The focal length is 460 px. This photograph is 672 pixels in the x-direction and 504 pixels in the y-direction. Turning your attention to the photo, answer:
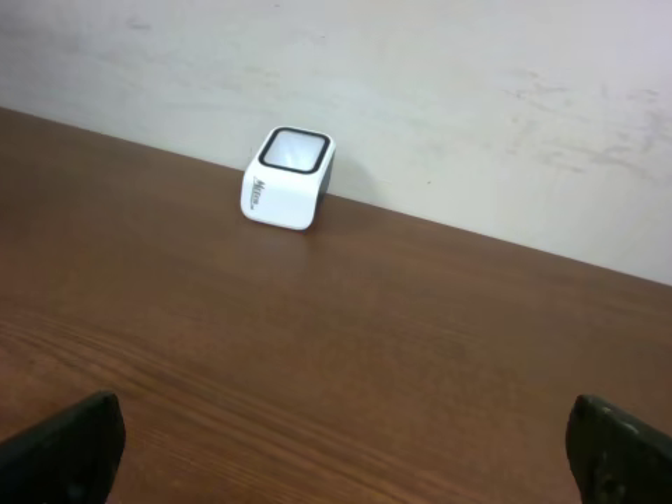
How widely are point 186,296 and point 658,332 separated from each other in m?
0.479

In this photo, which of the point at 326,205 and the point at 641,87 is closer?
the point at 641,87

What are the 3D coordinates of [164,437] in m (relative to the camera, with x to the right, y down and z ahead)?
(-0.106, 0.115, 0.282)

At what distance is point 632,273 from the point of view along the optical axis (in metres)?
0.577

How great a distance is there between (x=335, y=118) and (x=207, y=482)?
47.7 cm

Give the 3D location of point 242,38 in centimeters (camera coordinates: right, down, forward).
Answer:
(-12.4, -28.6, 60.7)

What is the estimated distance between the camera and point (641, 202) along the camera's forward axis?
53.5 centimetres

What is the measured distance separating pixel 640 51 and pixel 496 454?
44.2cm

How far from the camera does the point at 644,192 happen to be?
0.530 metres

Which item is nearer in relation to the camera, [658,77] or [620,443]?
[620,443]

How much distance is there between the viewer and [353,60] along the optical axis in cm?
57.3

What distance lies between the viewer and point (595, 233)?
56.9 cm

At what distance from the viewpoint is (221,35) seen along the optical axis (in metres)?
0.615

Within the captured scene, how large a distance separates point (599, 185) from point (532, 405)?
323 mm

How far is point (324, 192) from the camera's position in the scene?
600 mm

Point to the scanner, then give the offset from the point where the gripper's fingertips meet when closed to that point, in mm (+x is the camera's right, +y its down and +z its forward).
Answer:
[287,177], offset (-57, -121, 431)

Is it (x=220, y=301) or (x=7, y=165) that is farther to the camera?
(x=7, y=165)

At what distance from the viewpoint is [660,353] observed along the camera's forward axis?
17.19 inches
